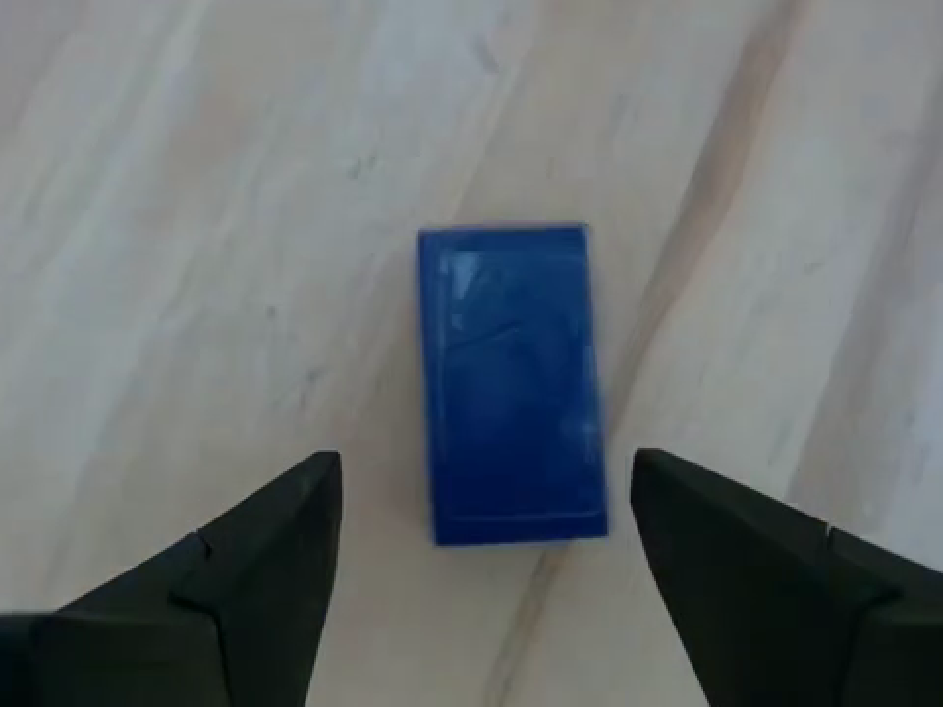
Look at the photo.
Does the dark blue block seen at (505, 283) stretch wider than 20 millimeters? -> Yes
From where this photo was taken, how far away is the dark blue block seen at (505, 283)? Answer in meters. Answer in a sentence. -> Relative to the camera, the dark blue block seen at (505, 283) sits at a depth of 0.12 meters.
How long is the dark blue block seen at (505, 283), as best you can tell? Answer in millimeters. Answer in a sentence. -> End to end, the dark blue block seen at (505, 283) spans about 60 millimeters.
